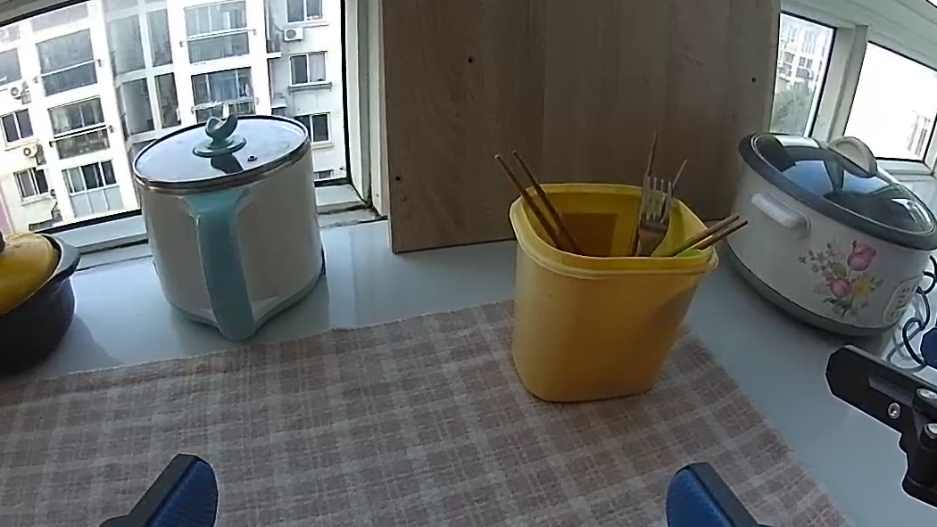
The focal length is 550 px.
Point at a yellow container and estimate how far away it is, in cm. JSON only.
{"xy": [595, 322], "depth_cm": 36.7}
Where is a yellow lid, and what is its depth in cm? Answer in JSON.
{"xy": [0, 274], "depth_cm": 39.1}
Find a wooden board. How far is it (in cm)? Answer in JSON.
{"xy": [556, 24], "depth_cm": 52.5}
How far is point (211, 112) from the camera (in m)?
0.592
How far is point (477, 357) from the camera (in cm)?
47.0
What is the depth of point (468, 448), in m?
0.391
